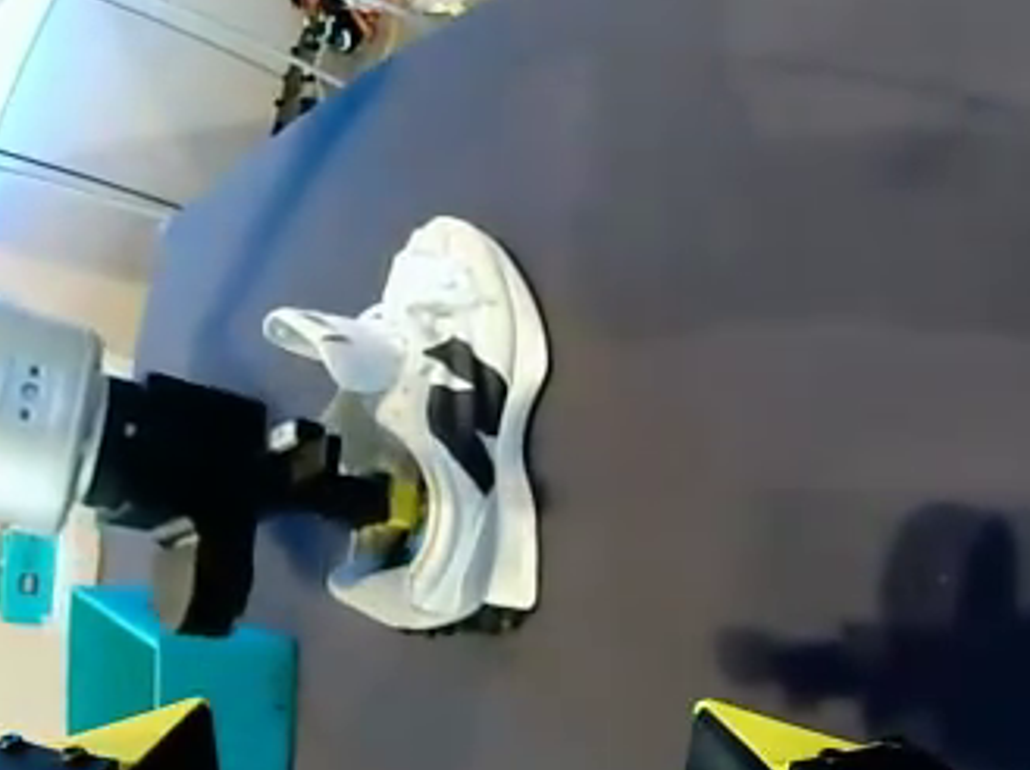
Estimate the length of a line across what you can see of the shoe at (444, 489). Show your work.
Physical size: about 22.6 cm
Opposite edges: (389, 270), (477, 616)
Size in pixels = sqrt((477 - 389)^2 + (616 - 270)^2) = 357 px
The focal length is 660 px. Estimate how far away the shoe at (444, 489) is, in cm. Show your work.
Distance from the camera = focal length * physical size / size in pixels = 660 * 22.6 / 357 = 41.8 cm
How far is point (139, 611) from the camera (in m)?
0.625
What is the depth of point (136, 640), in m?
0.799
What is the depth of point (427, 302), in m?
0.408
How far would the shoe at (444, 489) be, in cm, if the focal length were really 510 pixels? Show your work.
Distance from the camera = focal length * physical size / size in pixels = 510 * 22.6 / 357 = 32.3 cm
